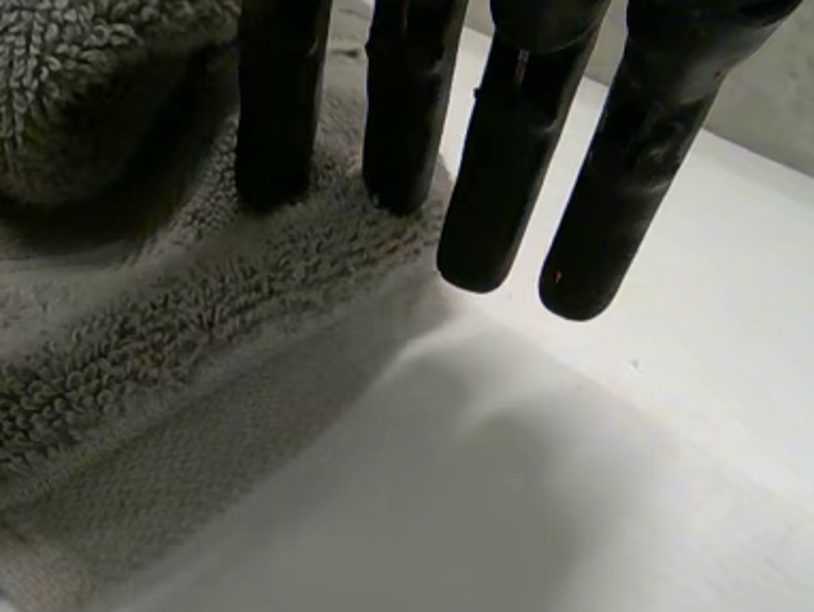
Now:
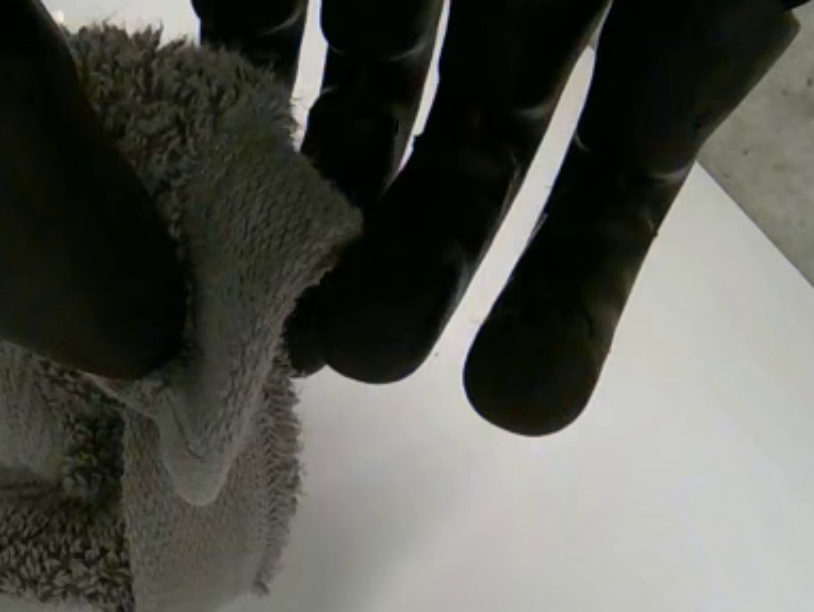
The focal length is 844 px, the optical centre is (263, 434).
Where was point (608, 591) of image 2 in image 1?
out of view
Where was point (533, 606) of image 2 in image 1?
out of view
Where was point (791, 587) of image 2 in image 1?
out of view
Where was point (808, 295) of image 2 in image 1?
out of view
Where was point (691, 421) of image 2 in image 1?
out of view
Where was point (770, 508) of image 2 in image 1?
out of view
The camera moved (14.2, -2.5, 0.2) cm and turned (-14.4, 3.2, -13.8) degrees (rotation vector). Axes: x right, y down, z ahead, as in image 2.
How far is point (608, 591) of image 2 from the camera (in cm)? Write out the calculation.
Match in image 1: out of view, so can't triangulate
Estimated depth ≈ 26.0 cm
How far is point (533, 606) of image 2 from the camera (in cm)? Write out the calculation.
Match in image 1: out of view, so can't triangulate
Estimated depth ≈ 24.1 cm
